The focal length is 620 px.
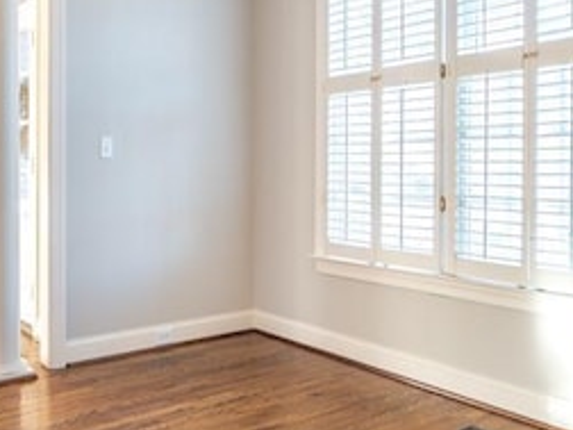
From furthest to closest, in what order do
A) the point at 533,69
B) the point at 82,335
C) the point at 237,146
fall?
the point at 237,146 → the point at 82,335 → the point at 533,69

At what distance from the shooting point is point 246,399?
3008 mm

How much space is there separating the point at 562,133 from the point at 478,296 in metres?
0.82

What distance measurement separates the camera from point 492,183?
9.60 ft

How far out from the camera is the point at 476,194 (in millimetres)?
3003

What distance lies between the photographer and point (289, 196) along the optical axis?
156 inches

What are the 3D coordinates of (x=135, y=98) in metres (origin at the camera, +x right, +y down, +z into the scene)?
(-0.91, -0.69, 3.55)

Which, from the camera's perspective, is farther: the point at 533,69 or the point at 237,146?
the point at 237,146

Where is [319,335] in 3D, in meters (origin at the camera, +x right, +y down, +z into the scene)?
(0.16, 0.70, 3.82)

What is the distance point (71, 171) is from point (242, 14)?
5.18 ft

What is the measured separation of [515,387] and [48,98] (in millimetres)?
2654

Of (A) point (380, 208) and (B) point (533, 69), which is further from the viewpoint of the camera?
(A) point (380, 208)

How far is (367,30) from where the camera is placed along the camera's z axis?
341cm

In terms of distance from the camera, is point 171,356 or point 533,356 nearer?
point 533,356

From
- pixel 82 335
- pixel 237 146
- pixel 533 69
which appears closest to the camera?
pixel 533 69

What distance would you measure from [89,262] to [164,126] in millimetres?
930

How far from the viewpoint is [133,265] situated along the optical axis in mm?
3616

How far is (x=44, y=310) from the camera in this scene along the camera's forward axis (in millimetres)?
3305

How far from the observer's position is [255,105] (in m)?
4.13

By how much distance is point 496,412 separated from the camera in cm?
297

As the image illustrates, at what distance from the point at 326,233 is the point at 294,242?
0.94 feet

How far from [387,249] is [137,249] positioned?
56.0 inches

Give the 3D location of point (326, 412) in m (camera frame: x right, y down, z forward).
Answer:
(0.15, 0.87, 2.89)
